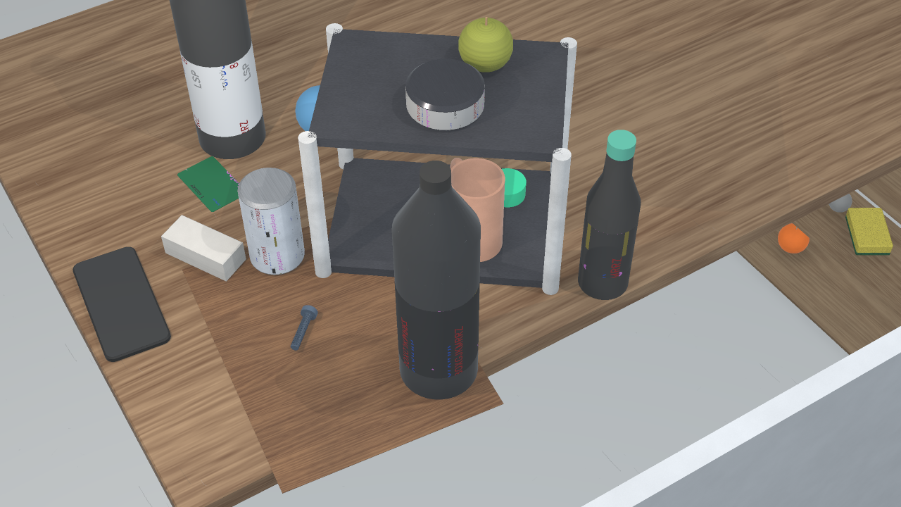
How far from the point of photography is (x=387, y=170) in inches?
63.92

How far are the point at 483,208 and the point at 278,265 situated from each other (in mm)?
256

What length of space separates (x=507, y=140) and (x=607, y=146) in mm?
106

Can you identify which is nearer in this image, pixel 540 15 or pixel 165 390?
pixel 165 390

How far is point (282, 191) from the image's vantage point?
1.45 m

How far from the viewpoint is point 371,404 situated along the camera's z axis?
4.606 ft

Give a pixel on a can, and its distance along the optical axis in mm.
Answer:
(445, 94), 1355 mm

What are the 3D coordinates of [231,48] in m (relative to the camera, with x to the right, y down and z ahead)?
(-0.262, -0.245, 1.530)

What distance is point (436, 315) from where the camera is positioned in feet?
4.25

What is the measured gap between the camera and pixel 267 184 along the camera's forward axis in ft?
4.78

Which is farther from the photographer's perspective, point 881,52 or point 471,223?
point 881,52

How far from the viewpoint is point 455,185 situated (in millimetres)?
1497

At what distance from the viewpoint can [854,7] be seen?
1.86m

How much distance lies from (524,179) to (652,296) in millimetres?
1016

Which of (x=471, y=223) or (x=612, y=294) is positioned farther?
(x=612, y=294)

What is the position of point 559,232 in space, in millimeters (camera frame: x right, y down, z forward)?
(122, -23, 1424)

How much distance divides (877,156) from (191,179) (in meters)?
0.88

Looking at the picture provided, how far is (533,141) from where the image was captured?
1.36 meters
